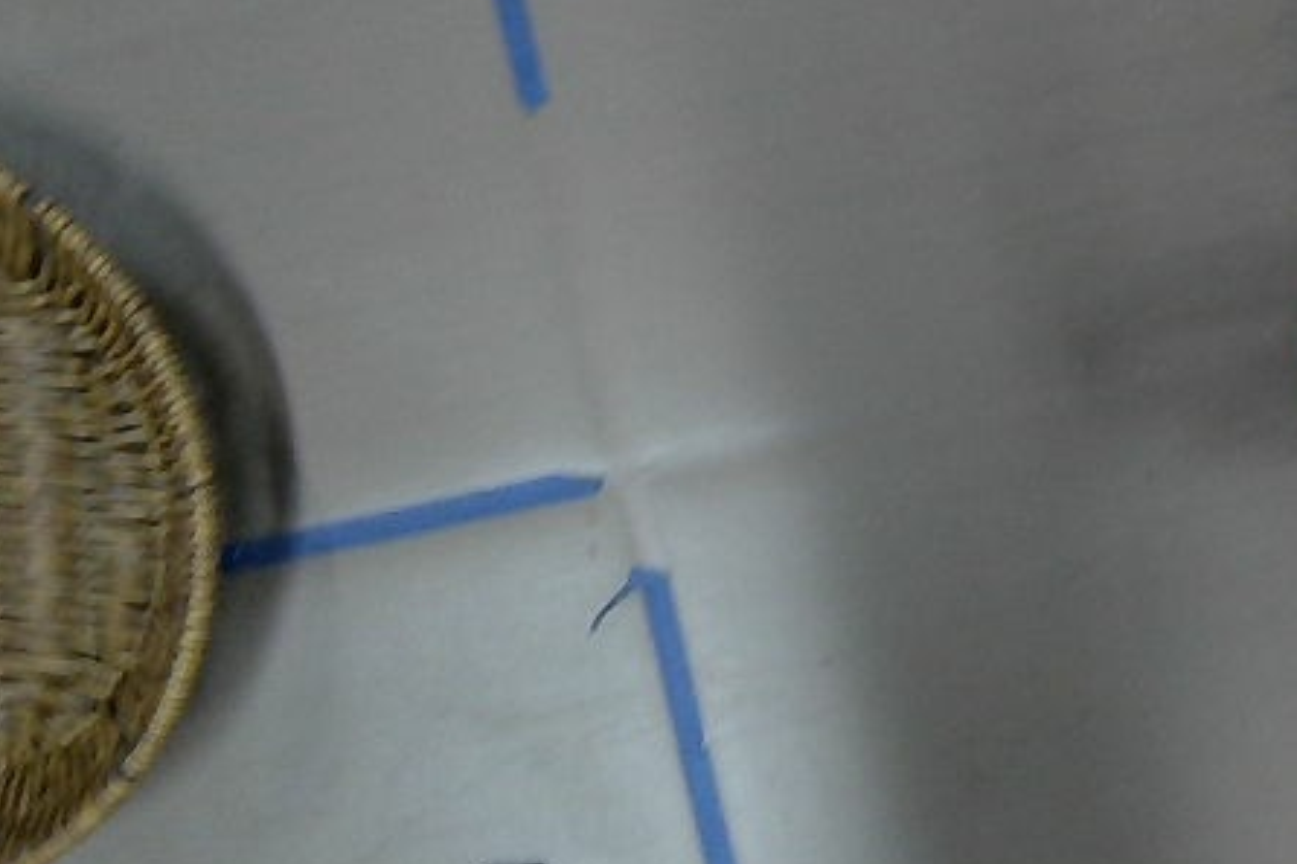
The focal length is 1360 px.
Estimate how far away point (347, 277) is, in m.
0.424
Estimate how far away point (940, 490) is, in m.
0.420
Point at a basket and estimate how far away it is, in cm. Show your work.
Pixel: (50, 484)
Opposite edges: (53, 205), (53, 856)
Size in the image = 856 - 205 = 651 px
Actual size ≈ 19.6 cm
Depth = focal length · actual size / size in the image = 1360 · 19.6 / 651 = 40.9 cm
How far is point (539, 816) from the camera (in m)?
0.438
